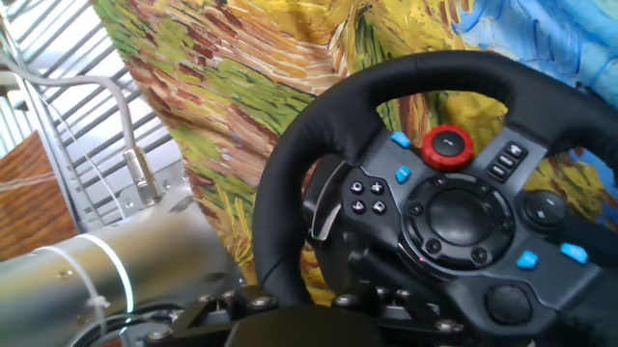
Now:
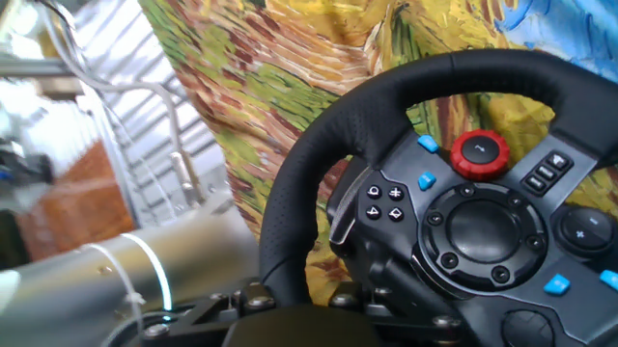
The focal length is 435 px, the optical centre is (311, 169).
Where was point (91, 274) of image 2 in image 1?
[50, 278]
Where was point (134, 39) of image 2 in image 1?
[79, 32]
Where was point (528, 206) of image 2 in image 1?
[495, 192]
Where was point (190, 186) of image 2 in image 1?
[145, 183]
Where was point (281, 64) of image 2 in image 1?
[243, 60]
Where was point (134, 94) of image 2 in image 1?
[79, 89]
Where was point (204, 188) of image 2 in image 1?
[159, 185]
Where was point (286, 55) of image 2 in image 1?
[248, 51]
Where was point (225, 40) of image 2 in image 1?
[183, 34]
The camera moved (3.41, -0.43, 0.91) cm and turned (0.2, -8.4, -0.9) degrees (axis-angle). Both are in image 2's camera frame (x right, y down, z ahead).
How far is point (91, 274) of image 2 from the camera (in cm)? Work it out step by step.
Match in image 1: (50, 278)
Lens distortion: small
With the camera's turn undone = (50, 278) rotated by (-0.2, 8.4, 0.9) degrees = (129, 268)
Disparity in x = 129 - 91 = 38 px
Pixels from centre = 129 - 311 = -182 px
Depth = (focal length * move right - pixels from centre * move ahead) / disparity = (435 * 3.41 - (-182) * 0.91) / 38 = (1483.35 - (-165.62)) / 38 = 1648.97 / 38 = 43.4 cm
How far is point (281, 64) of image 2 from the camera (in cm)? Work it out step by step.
Match in image 1: (243, 60)
Lens distortion: small
With the camera's turn undone = (243, 60) rotated by (-0.2, 8.4, 0.9) degrees = (309, 62)
Disparity in x = 309 - 281 = 28 px
Pixels from centre = 309 - 311 = -2 px
Depth = (focal length * move right - pixels from centre * move ahead) / disparity = (435 * 3.41 - (-2) * 0.91) / 28 = (1483.35 - (-1.82)) / 28 = 1485.17 / 28 = 53.0 cm
